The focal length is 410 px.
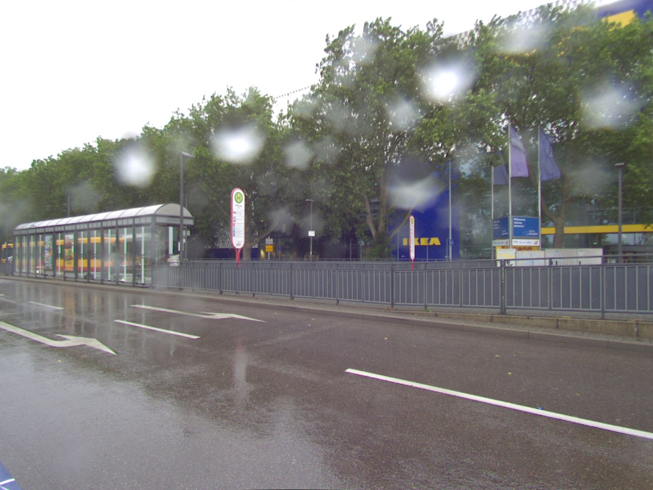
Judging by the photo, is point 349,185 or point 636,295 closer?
point 636,295

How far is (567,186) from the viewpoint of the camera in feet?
113

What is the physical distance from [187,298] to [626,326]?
10223 millimetres

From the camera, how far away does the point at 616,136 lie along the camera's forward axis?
28924 millimetres

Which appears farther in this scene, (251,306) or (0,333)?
(251,306)

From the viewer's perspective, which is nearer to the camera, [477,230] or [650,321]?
[650,321]

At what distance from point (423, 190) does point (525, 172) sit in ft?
23.2

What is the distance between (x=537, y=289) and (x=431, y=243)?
53.9 meters

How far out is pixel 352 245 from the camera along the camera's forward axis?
222 ft

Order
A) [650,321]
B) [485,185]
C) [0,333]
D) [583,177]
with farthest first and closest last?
[485,185], [583,177], [0,333], [650,321]

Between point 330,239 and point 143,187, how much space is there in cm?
2244

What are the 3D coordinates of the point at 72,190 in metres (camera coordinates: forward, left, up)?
(59.50, 38.75, 8.09)

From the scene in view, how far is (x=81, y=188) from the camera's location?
58.6m

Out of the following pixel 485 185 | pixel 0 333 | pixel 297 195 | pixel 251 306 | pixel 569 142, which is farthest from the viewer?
pixel 297 195

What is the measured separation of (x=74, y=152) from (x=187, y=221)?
56.0m

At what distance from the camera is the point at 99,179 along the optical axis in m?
53.4

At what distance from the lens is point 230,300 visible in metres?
11.0

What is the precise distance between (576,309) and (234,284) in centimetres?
820

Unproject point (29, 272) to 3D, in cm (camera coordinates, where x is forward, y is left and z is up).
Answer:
(2267, 1746, -158)

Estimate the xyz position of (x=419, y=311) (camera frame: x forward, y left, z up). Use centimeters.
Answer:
(827, -183, -129)

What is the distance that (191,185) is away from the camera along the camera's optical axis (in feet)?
154

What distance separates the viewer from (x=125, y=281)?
51.4ft

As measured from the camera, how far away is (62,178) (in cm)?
5531
